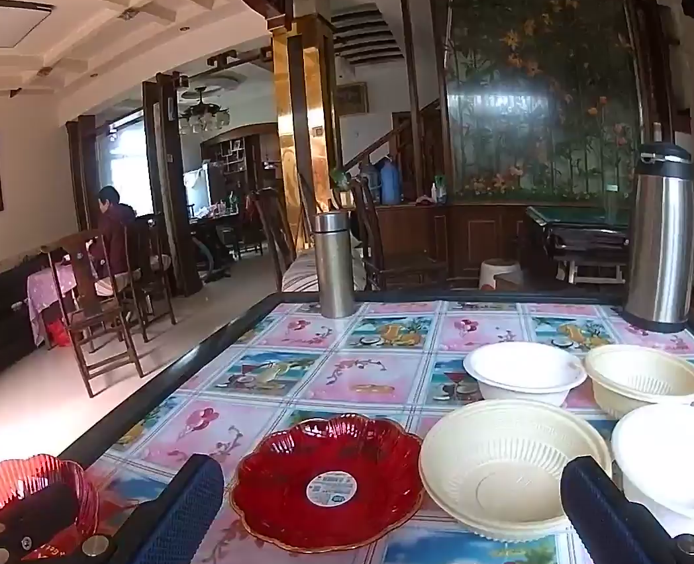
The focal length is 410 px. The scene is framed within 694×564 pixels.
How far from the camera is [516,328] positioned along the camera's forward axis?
586 mm

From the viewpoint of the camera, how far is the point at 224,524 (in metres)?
0.275

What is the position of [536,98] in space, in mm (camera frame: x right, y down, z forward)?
(1527, -1609, 2930)

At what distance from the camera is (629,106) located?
2.674m

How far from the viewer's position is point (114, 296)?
236.3cm

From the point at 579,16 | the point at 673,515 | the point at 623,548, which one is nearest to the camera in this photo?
the point at 623,548

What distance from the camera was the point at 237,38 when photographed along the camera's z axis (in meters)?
3.359

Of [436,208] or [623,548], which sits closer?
[623,548]

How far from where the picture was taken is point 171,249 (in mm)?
4115

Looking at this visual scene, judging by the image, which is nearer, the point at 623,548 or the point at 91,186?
the point at 623,548

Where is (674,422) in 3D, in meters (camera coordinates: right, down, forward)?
(0.275, 0.109, 0.246)

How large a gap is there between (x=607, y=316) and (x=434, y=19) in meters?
3.331

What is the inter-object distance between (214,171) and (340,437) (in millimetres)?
6102

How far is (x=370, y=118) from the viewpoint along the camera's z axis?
5.311 m

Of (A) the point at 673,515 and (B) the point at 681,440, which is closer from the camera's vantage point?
(A) the point at 673,515

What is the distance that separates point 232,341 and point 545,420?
1.690 feet

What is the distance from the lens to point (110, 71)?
3743mm

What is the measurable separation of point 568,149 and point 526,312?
9.969 ft

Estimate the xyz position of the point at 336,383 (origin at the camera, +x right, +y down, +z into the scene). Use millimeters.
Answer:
(-14, 123, 486)

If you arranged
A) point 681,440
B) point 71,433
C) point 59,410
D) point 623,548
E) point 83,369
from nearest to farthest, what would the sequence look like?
1. point 623,548
2. point 681,440
3. point 71,433
4. point 59,410
5. point 83,369

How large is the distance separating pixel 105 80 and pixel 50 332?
288.5 cm

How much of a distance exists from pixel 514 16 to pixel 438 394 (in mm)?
3593

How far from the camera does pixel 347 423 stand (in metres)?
0.363
